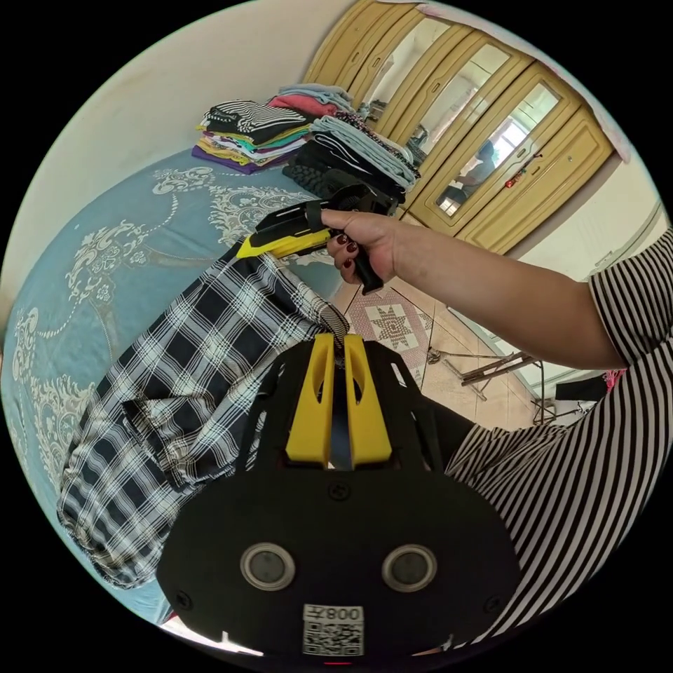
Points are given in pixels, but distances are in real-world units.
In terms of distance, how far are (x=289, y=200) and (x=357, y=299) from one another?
872 millimetres

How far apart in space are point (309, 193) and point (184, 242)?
52.3cm

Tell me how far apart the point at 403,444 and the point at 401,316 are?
1517 mm

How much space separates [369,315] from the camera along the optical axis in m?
1.366

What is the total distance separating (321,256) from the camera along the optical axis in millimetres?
510

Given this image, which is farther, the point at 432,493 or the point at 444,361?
the point at 444,361

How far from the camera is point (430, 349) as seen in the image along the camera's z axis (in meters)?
1.485

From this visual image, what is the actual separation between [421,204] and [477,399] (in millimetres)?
1780

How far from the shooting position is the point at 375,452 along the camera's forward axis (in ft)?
0.206

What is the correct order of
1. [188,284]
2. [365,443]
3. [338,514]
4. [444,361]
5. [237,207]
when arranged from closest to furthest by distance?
[338,514], [365,443], [188,284], [237,207], [444,361]

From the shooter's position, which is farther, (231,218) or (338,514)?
(231,218)

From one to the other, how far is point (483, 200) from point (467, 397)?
63.56 inches

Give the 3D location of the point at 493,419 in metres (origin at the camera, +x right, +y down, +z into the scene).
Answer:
(1.533, 0.768, 1.542)

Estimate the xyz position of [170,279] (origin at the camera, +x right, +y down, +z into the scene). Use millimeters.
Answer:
(-386, -144, 333)

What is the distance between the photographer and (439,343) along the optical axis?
157.3 cm

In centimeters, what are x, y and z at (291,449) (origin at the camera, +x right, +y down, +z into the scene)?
(-1.7, 3.8, 6.3)

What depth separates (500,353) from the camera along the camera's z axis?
6.387 ft

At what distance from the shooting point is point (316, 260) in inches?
19.62

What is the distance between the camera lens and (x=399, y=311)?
150.2 cm

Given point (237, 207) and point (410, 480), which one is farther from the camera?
point (237, 207)

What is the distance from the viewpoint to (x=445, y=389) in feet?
4.596

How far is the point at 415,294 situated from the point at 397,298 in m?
0.263

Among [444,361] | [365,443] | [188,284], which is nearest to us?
[365,443]
